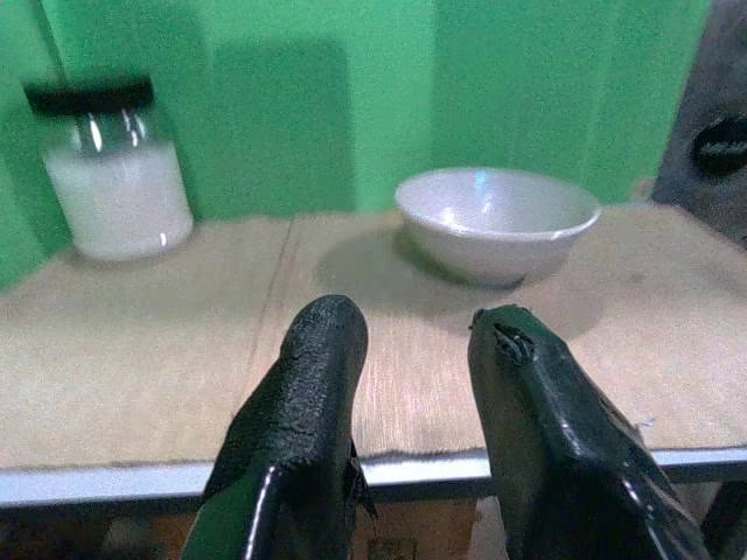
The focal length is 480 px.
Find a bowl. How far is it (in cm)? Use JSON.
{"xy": [496, 221], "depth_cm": 44.4}
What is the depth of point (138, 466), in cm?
25.4
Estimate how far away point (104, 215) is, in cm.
41.1
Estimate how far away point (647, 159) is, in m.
0.51
